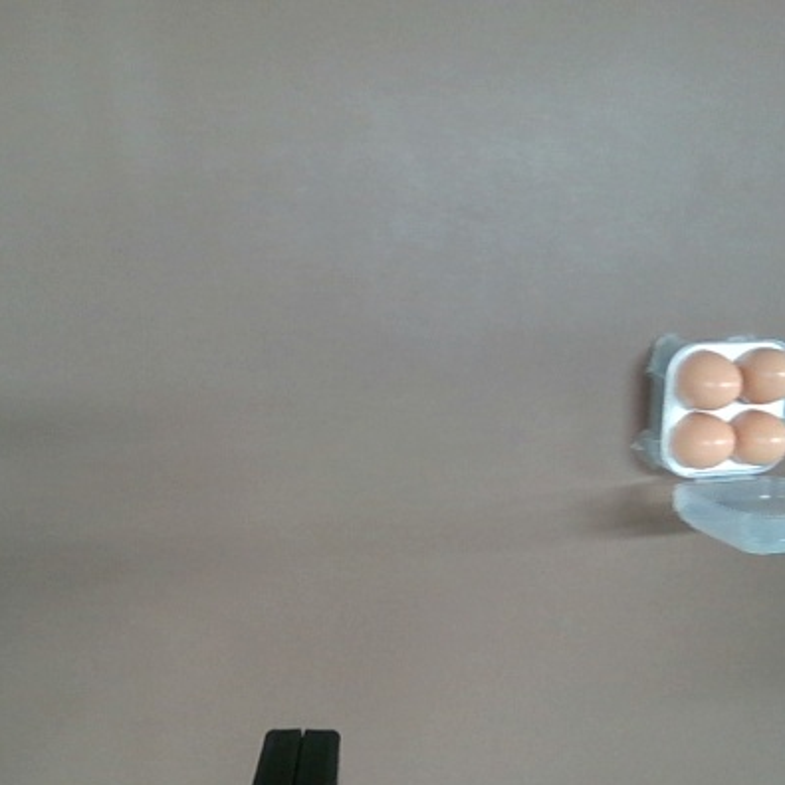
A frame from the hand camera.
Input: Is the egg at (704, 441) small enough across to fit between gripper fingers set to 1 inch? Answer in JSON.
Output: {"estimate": false}
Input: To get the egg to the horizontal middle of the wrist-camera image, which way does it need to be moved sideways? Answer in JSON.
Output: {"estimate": "left"}
